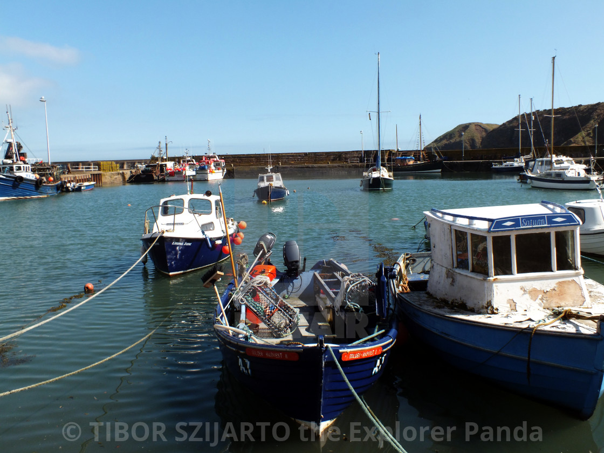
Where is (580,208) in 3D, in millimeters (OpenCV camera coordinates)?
(10282, -667, 16688)

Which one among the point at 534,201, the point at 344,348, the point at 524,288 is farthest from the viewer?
the point at 534,201

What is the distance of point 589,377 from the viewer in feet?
21.2

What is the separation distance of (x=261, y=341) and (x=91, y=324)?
18.9 ft

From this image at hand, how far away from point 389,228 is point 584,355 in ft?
60.4

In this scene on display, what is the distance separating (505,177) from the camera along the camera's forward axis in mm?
67312

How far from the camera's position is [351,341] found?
8.05m

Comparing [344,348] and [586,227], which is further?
[586,227]

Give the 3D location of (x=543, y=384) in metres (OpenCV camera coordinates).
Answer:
(3.72, 2.44, 6.96)

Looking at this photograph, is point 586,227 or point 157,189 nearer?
point 586,227

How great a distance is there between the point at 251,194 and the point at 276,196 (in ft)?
39.1

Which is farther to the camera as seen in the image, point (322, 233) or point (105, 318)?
point (322, 233)

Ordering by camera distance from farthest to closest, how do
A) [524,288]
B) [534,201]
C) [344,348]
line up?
1. [534,201]
2. [524,288]
3. [344,348]

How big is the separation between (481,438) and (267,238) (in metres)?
8.34

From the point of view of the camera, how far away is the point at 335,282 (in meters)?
10.3

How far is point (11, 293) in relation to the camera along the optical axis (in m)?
13.8

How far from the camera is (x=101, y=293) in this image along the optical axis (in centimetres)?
1373

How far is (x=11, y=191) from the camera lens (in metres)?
49.1

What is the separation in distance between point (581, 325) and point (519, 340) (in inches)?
35.1

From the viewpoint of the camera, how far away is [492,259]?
778 cm

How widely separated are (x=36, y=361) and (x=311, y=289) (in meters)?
5.89

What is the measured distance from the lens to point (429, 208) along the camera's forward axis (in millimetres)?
34062

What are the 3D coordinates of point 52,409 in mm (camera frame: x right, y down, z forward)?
(-4106, 3014, 7441)
